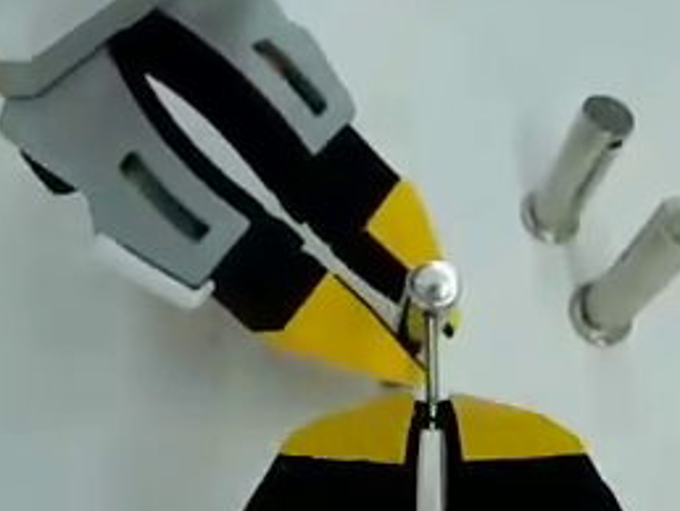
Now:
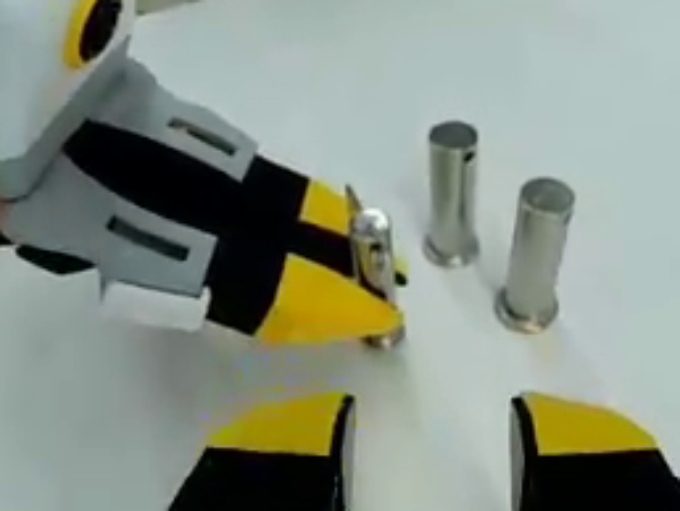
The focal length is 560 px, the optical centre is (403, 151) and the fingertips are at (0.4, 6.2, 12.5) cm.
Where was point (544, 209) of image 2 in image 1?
[676, 239]
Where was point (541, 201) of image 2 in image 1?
[678, 231]
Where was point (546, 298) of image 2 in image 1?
[624, 318]
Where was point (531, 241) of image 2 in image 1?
[643, 261]
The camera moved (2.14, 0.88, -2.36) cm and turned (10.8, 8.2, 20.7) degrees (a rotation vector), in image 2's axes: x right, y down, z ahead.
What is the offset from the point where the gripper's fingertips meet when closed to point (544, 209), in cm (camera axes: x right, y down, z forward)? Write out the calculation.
In image 1: (676, 239)
Lens distortion: too large to triangulate
Depth by eye ≈ 17.9 cm
Right of the camera = (x − centre x) × depth ÷ focal length = (544 − 403) × 17.9 ÷ 560 = 4.5 cm
Down from the camera = (y − centre y) × depth ÷ focal length = (209 − 151) × 17.9 ÷ 560 = 1.9 cm
Offset = (right, down, depth) − fingertips = (4.5, 1.9, 17.9) − (0.4, 6.2, 12.5) = (4.1, -4.3, 5.4) cm
Would closing now pinch that exact spot? no
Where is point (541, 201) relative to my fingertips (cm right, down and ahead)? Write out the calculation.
In image 1: (678, 231)
Lens distortion: too large to triangulate
Depth by eye ≈ 18.2 cm
Right of the camera = (x − centre x) × depth ÷ focal length = (541 − 403) × 18.2 ÷ 560 = 4.5 cm
Down from the camera = (y − centre y) × depth ÷ focal length = (201 − 151) × 18.2 ÷ 560 = 1.6 cm
Offset = (right, down, depth) − fingertips = (4.5, 1.6, 18.2) − (0.4, 6.2, 12.5) = (4.1, -4.6, 5.7) cm
Would closing now pinch that exact spot? no
